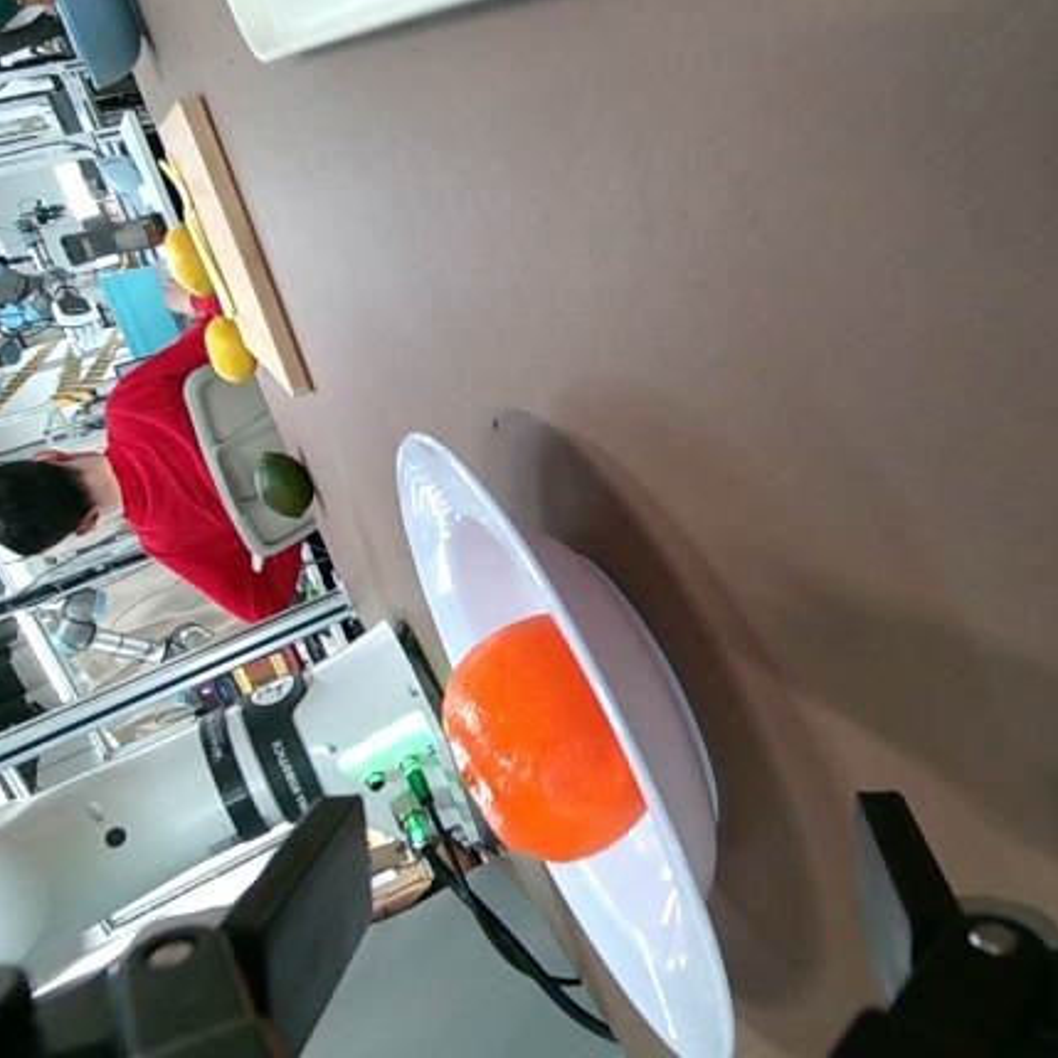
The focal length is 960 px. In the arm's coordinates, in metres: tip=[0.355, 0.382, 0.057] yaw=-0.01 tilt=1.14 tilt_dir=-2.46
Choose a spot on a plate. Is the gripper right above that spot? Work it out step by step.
Plate: at (637, 896)
Going straight down, the gripper lands at: (864, 675)
Error right in the image ≈ -0.054 m
Error up in the image ≈ -0.174 m
Image right, in the arm's axes = (cos(yaw), sin(yaw)) = (cos(-0.01), sin(-0.01)) = (1.000, -0.010)
Image up, in the arm's axes = (-sin(yaw), cos(yaw)) = (0.010, 1.000)
Move = error right × image right + error up × image up = -0.054 × (1.000, -0.010) + (-0.174) × (0.010, 1.000) = (-0.056, -0.173) m
Target = tip + move = (0.355, 0.382) + (-0.056, -0.173) = (0.299, 0.209) m
Length of the move = √((-0.056)² + (-0.173)²) = 0.182 m
Lined up (within 0.02 m)? 0.182 ≥ 0.02, so no
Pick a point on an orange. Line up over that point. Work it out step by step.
Orange: at (533, 743)
Going straight down, the gripper lands at: (864, 675)
Error right in the image ≈ -0.072 m
Error up in the image ≈ -0.084 m
Image right, in the arm's axes = (cos(yaw), sin(yaw)) = (cos(-0.01), sin(-0.01)) = (1.000, -0.010)
Image up, in the arm's axes = (-sin(yaw), cos(yaw)) = (0.010, 1.000)
Move = error right × image right + error up × image up = -0.072 × (1.000, -0.010) + (-0.084) × (0.010, 1.000) = (-0.073, -0.083) m
Target = tip + move = (0.355, 0.382) + (-0.073, -0.083) = (0.282, 0.299) m
Length of the move = √((-0.073)² + (-0.083)²) = 0.111 m
Already lined up (within 0.02 m)? 0.111 ≥ 0.02, so no
